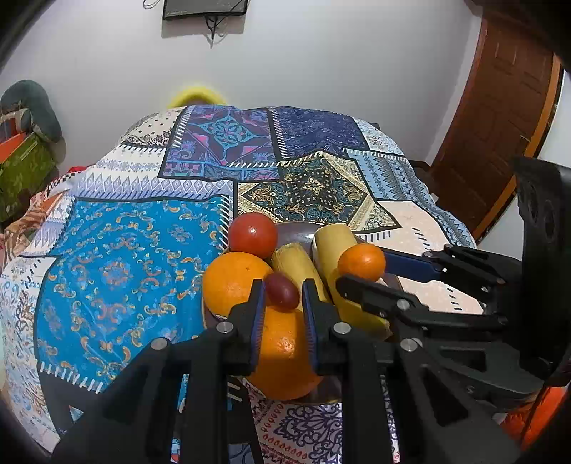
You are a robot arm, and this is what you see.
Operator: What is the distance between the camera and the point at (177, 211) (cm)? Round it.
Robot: 26cm
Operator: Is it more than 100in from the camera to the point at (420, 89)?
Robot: no
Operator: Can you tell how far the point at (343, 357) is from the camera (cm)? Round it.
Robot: 6cm
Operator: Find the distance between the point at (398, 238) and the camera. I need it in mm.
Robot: 279mm
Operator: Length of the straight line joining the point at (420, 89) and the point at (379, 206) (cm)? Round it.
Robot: 160cm
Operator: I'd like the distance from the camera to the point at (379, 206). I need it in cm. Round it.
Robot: 34cm
